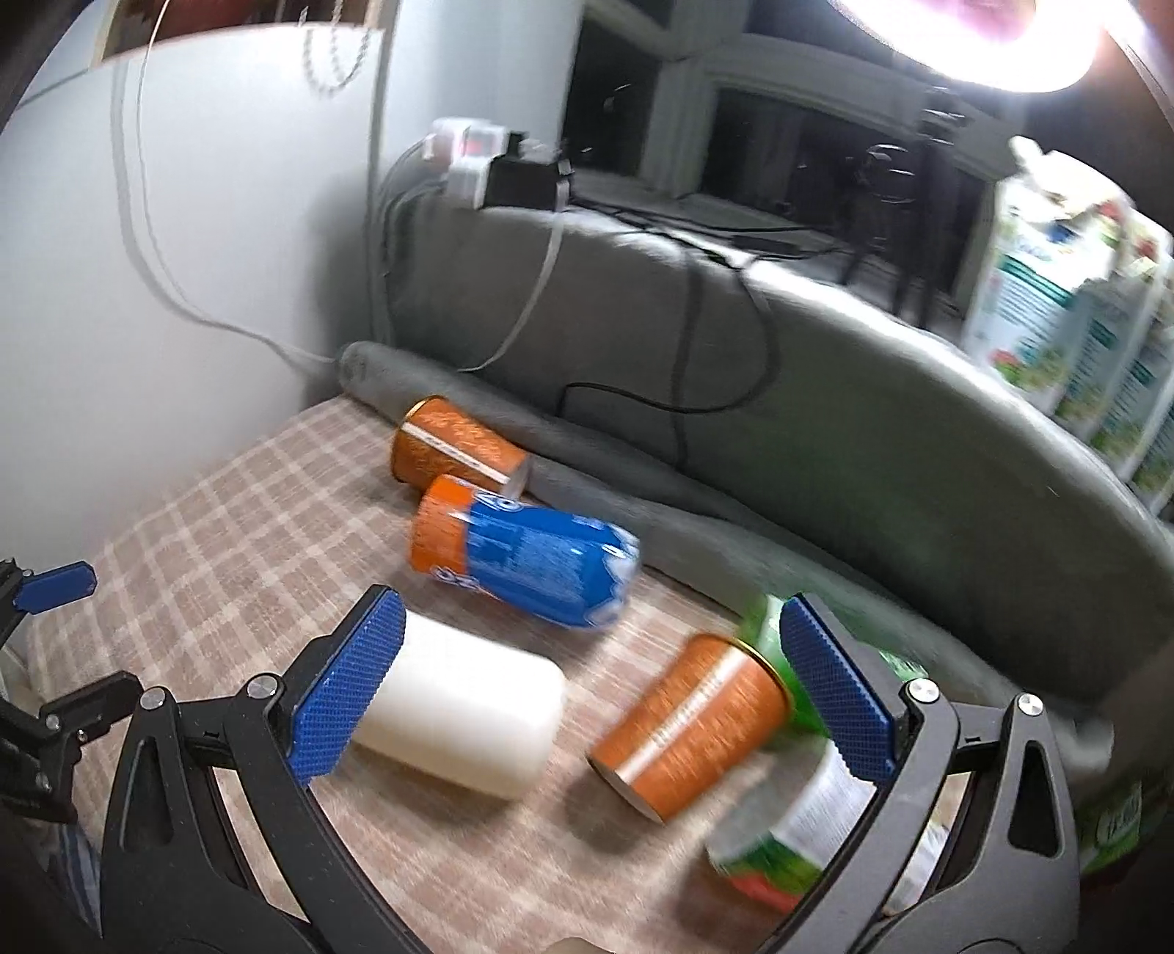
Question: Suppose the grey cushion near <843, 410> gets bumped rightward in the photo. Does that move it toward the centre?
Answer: no

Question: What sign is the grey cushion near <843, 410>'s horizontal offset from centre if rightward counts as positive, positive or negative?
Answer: positive

